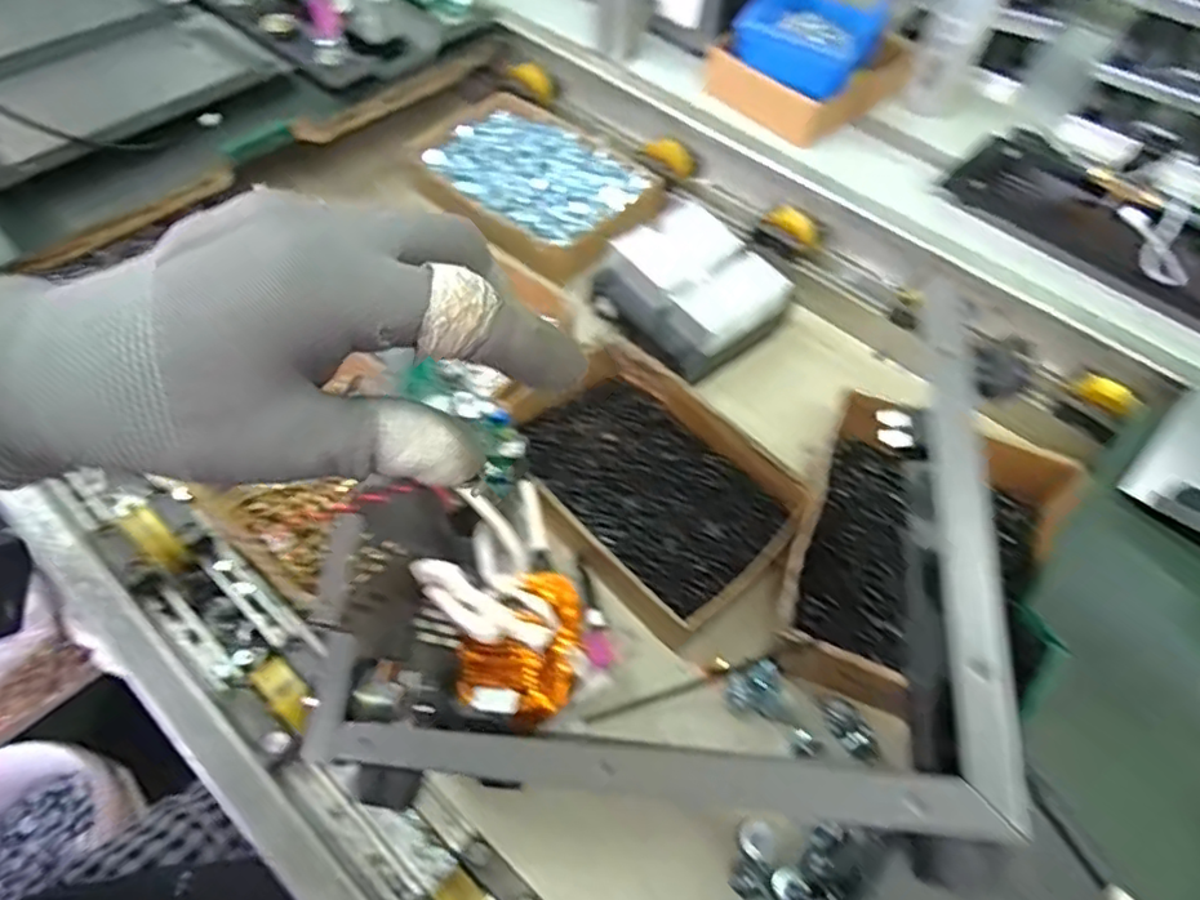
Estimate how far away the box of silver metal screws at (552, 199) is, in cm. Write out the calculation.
Endpoints: (407, 149), (666, 201)
True span ≈ 26.0 cm
Span in pixels = √((666 - 407)² + (201 - 149)²) = 264 px
Focal length ≈ 720 px
Distance from the camera = focal length × true span / span in pixels = 720 × 26.0 / 264 = 70.9 cm
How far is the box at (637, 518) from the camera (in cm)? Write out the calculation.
Endpoints: (514, 386), (744, 616)
True span ≈ 24.1 cm
Span in pixels = √((744 - 514)² + (616 - 386)²) = 325 px
Distance from the camera = focal length × true span / span in pixels = 720 × 24.1 / 325 = 53.4 cm
